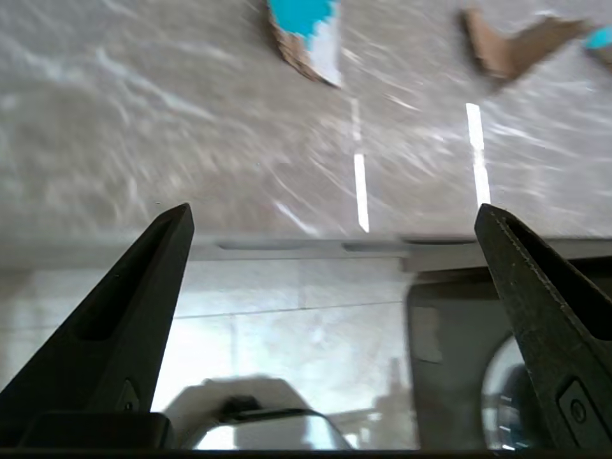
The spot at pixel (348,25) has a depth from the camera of 303 mm.
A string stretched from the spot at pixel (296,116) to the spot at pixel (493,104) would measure 196 mm.
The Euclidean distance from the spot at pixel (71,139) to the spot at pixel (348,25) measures 206 mm.
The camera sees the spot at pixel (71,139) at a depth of 204 mm.
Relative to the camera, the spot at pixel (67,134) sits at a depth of 204 mm.
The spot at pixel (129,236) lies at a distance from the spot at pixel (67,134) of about 58 mm.
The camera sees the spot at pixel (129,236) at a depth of 210 mm.
